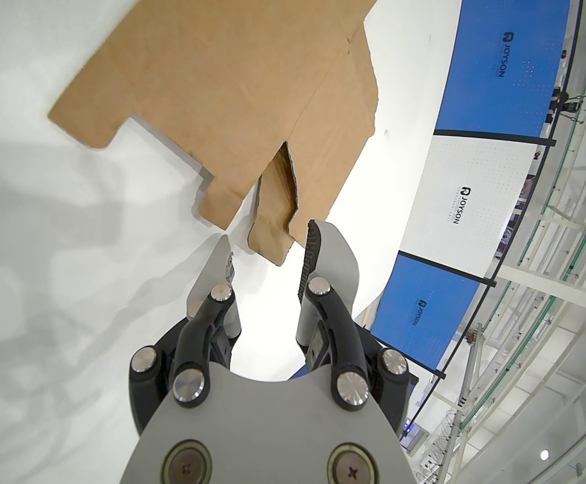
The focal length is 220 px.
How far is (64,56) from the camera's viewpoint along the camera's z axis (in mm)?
67

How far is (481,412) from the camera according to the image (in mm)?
4023

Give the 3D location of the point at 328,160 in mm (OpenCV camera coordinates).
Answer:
(42, -65, 191)

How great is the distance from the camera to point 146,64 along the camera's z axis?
8.5cm

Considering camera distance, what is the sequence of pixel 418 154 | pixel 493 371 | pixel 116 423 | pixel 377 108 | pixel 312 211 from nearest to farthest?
pixel 116 423 < pixel 312 211 < pixel 377 108 < pixel 418 154 < pixel 493 371

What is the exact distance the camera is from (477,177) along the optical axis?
2133 mm

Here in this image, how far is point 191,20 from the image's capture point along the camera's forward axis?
90 mm

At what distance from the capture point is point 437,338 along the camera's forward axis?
2626 mm

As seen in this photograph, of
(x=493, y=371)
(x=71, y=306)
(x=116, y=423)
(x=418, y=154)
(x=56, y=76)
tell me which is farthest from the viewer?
(x=493, y=371)

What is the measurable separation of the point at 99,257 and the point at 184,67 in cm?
9.2

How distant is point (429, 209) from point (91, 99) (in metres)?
3.09

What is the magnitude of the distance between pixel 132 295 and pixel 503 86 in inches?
123.77

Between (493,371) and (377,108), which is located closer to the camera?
(377,108)

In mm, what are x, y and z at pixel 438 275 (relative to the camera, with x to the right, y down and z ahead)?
(1919, 492, 2551)

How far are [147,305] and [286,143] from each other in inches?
5.12

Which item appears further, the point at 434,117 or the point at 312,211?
the point at 434,117

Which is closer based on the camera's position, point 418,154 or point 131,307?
point 131,307

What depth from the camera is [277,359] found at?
0.24m

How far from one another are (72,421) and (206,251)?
0.11 meters

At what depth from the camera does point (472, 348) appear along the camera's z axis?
411.7 centimetres

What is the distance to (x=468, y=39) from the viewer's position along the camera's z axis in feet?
6.36

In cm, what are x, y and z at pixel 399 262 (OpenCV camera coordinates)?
(159.9, 37.9, 286.9)

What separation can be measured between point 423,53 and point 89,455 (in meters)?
0.53
